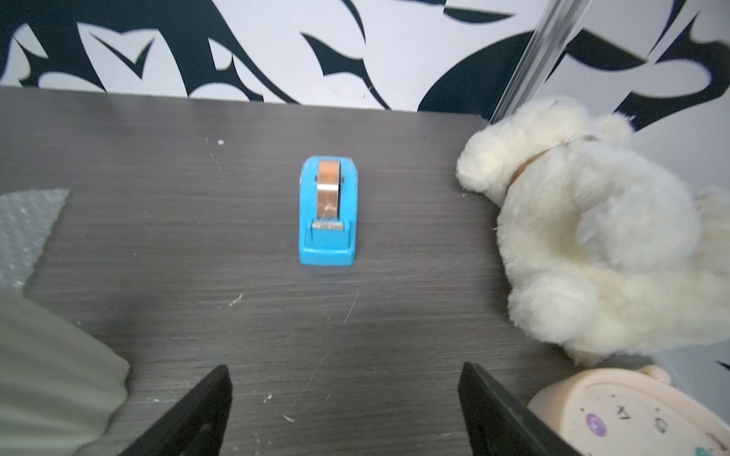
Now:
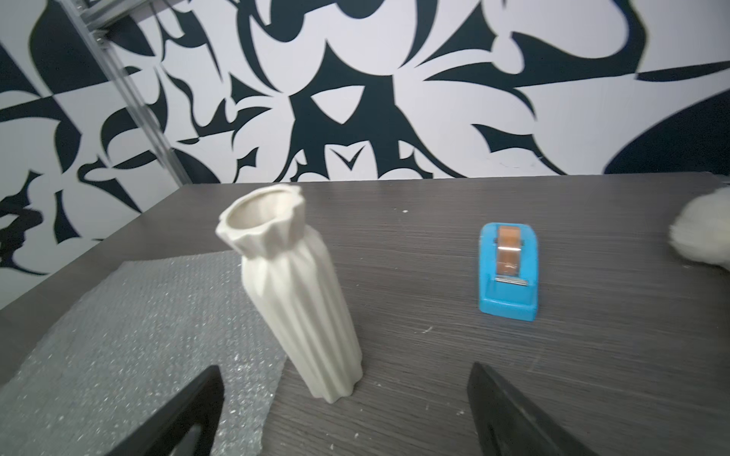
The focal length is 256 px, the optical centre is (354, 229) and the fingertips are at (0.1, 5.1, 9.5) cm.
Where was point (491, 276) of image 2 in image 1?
[309, 222]
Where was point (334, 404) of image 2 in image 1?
out of view
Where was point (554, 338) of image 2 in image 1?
[369, 279]
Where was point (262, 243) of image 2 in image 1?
out of view
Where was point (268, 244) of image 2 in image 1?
out of view
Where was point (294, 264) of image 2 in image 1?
out of view
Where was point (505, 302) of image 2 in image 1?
[324, 249]
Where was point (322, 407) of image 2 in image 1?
out of view
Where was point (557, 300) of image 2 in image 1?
[374, 238]
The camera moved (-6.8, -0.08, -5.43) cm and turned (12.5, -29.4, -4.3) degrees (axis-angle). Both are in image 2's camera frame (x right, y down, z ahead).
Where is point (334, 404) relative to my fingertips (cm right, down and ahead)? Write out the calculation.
Match in image 1: out of view, so can't triangulate
Depth by eye ~ 23.4 cm
Right of the camera ~ -1.8 cm
Down from the camera ~ 15.0 cm
From the fingertips = (right, down, depth) - fingertips = (-1.8, 15.0, 23.4) - (0.1, 5.1, 9.5) = (-1.9, 9.9, 13.9) cm
Between the fingers? no
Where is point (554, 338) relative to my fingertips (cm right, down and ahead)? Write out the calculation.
Match in image 1: (369, 279)
Lens distortion: small
With the camera's turn undone = (369, 279) rotated by (-12.5, 29.4, 4.3) degrees = (519, 365)
Disparity in x = 519 - 554 = -35 px
Pixels from centre = 519 - 354 = 165 px
Depth = (focal length * move right - pixels from centre * move ahead) / disparity = (256 * (-6.8) - 165 * (-5.43)) / (-35) = (-1740.8 - (-895.95)) / (-35) = -844.85 / (-35) = 24.1 cm
Right of the camera ~ 19.0 cm
Down from the camera ~ 9.6 cm
From the fingertips = (right, down, depth) - fingertips = (19.0, 9.6, 24.1) - (0.1, 5.1, 9.5) = (18.9, 4.5, 14.6) cm
Between the fingers? no
